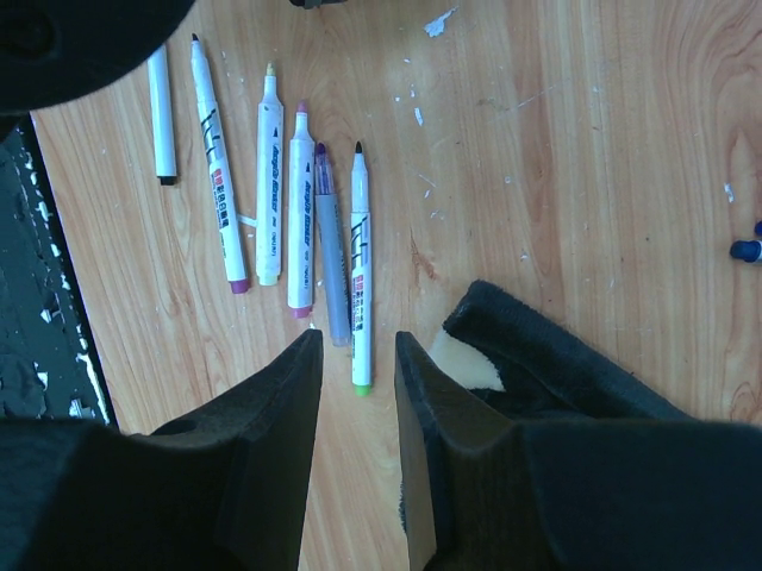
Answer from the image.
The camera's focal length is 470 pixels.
**Question:** Need the left-right offset of the purple cap near <239, 286> wrt the fingertips. (in mm) A rough figure will do.
**Answer:** It comes to 68 millimeters left.

**Question:** What is the projected distance from the fingertips to the white marker near <303, 145> along the approach direction? (in mm) A rough figure will do.
**Answer:** Still 119 millimeters.

**Question:** Along the gripper's pointing direction, how far is the fingertip plane from the purple cap near <239, 286>? (in mm) A rough figure will do.
**Answer:** The purple cap near <239, 286> is 79 millimeters ahead.

**Question:** Give me the side offset to the white marker near <303, 145>, measured from the fingertips. (in mm) A rough figure will do.
**Answer:** 31 millimeters left, roughly.

